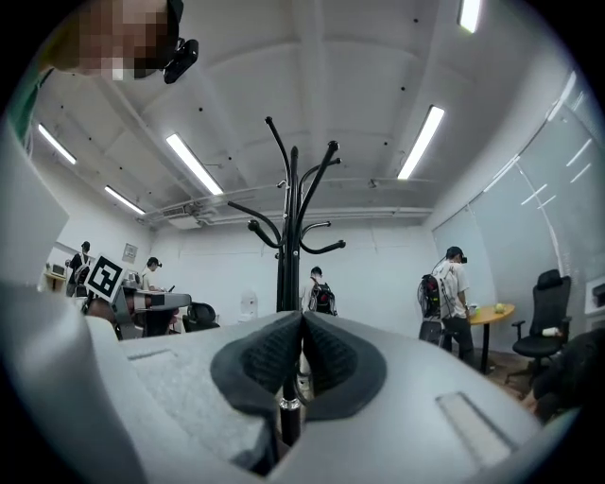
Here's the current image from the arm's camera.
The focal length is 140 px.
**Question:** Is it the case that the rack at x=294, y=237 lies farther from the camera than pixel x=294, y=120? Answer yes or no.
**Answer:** No

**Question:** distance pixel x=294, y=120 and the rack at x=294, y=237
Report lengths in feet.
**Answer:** 8.7 feet

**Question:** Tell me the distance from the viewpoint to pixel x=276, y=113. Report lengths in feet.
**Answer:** 6.2 feet

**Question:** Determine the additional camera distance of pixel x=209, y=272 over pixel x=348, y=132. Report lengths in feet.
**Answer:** 2.7 feet

